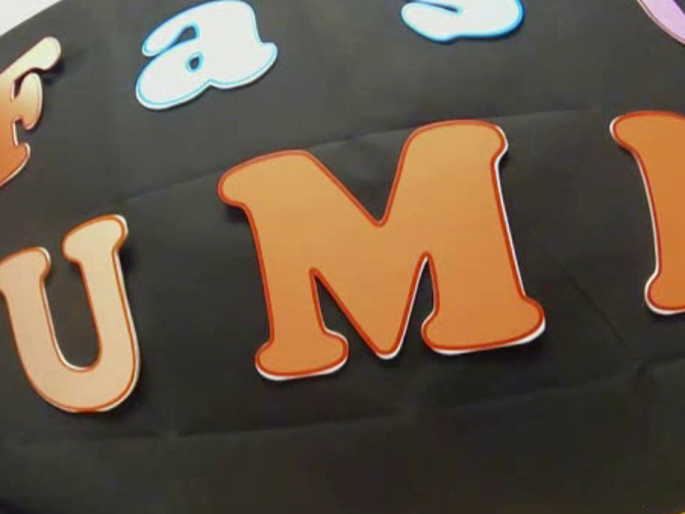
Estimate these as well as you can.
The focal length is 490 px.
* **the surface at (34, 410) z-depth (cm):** 71.8
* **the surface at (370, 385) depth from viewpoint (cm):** 63.9
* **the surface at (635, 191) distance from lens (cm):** 56.7
